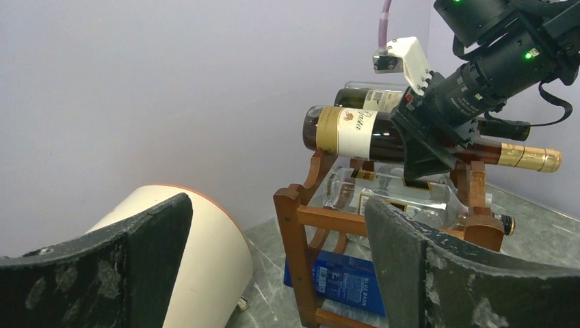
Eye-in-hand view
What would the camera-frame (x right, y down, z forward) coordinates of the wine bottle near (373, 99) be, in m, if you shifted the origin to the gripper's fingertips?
(0.147, -0.129, 0.343)
